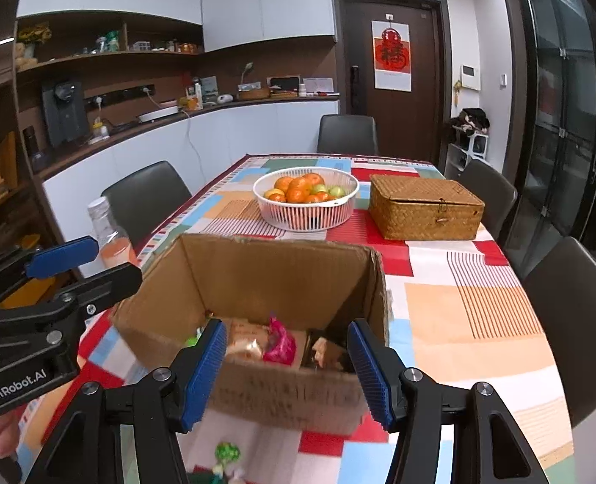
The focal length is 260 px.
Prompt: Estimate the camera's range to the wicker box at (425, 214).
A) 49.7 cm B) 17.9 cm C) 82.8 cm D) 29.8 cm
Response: A

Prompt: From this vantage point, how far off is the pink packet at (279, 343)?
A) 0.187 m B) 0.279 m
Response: B

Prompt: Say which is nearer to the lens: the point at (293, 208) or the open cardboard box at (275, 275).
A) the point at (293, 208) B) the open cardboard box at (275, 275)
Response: B

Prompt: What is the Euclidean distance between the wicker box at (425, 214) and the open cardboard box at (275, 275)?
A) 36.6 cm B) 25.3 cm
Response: A

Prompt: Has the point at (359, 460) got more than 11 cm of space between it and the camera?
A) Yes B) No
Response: A

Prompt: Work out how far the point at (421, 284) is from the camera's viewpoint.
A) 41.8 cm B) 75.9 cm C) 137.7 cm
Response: A

